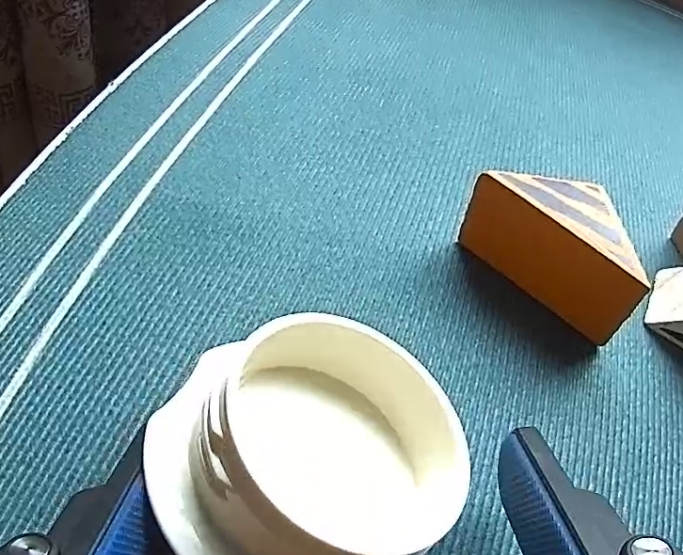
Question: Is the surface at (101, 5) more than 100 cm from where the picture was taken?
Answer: no

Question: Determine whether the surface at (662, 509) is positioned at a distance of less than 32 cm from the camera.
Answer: yes

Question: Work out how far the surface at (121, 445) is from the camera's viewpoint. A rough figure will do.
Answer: 12 cm

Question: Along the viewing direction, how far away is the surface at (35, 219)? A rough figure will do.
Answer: 17 cm

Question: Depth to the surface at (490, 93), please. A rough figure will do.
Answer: 25 cm

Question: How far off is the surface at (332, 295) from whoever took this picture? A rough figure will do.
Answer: 16 cm

